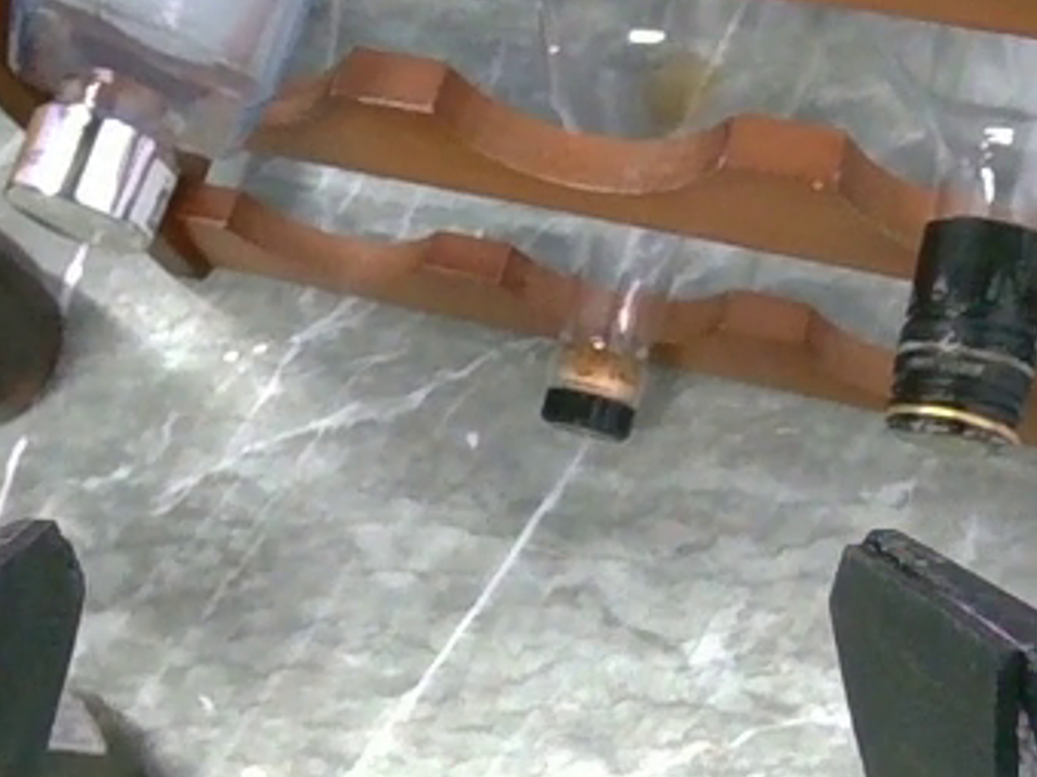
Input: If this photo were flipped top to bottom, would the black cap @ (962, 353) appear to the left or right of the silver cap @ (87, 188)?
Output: right
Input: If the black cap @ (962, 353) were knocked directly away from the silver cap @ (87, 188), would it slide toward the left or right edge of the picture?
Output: right
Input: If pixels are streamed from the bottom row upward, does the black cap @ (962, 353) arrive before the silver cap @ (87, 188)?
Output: yes
